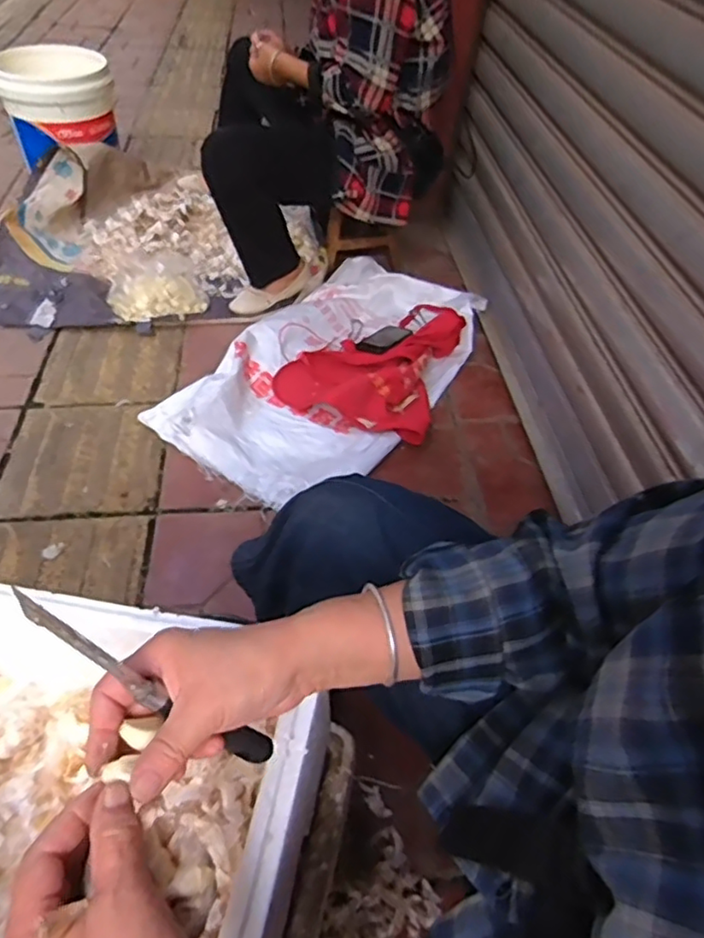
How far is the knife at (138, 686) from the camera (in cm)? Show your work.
Edges: (21, 609), (271, 757)
Real size parallel to the image plane ≈ 16.4 cm
Apparent size = √((271 − 21)² + (757 − 609)²) = 291 px
Focal length ≈ 610 px
Distance = focal length × real size / apparent size = 610 × 16.4 / 291 = 34.4 cm
